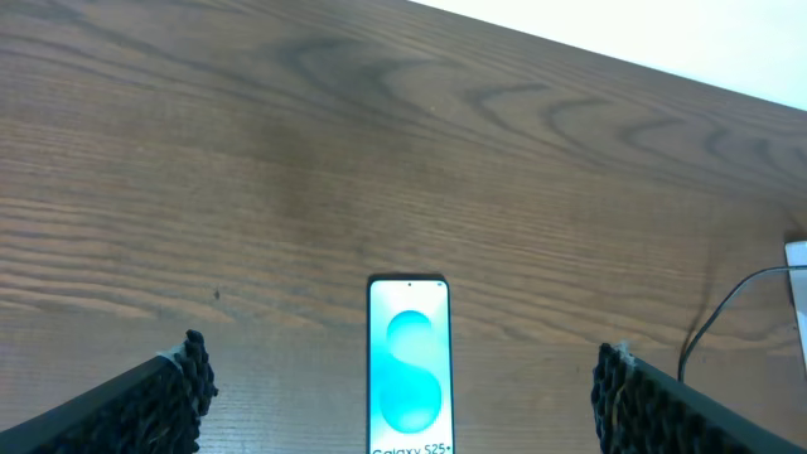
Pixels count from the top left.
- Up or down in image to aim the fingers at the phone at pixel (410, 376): down
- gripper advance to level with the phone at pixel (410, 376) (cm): 18.8
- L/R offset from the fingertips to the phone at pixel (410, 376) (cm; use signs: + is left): -0.3
